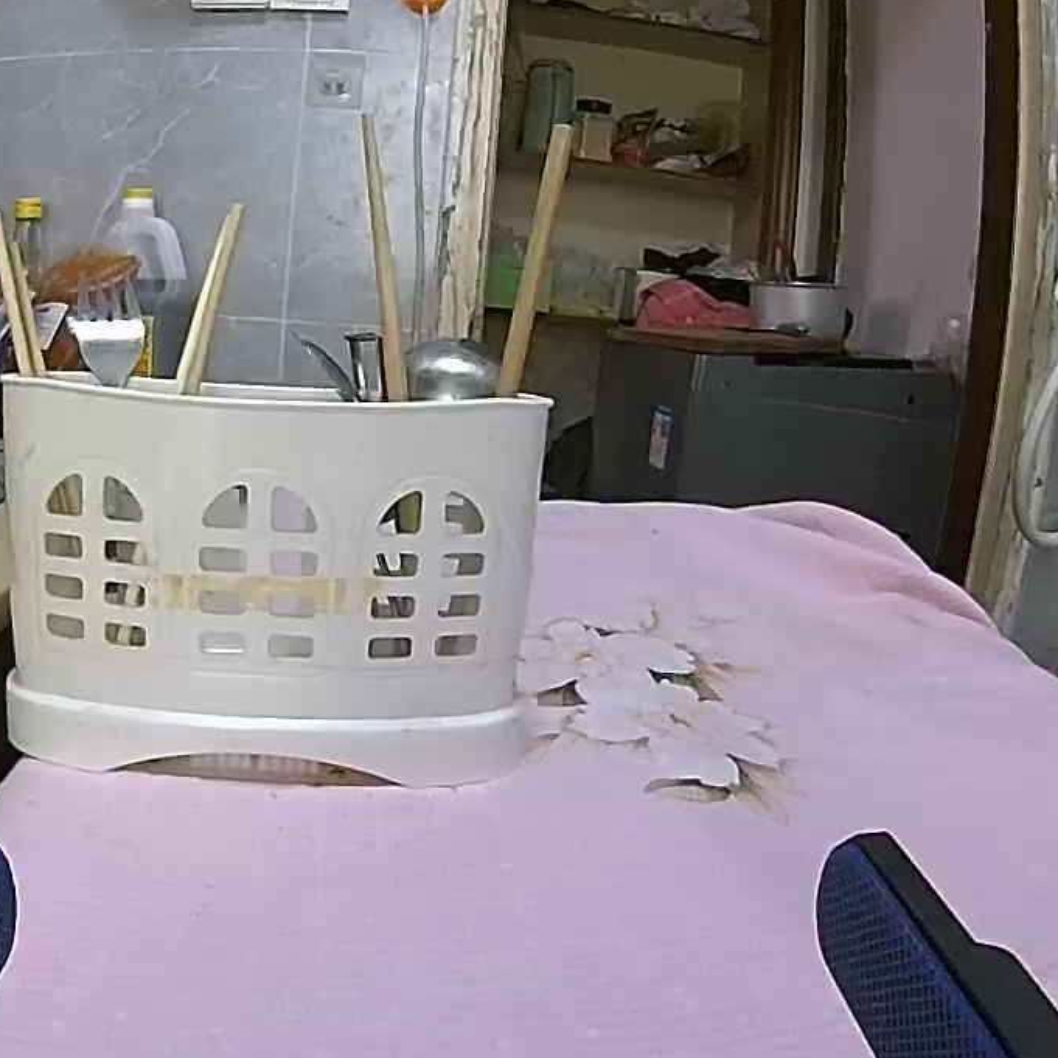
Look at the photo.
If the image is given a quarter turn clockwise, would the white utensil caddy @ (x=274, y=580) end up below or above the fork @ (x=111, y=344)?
Below
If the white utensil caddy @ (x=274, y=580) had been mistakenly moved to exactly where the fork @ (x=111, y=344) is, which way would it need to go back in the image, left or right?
Right
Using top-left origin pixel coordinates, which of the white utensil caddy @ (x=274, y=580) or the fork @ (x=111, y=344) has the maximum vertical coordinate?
The white utensil caddy
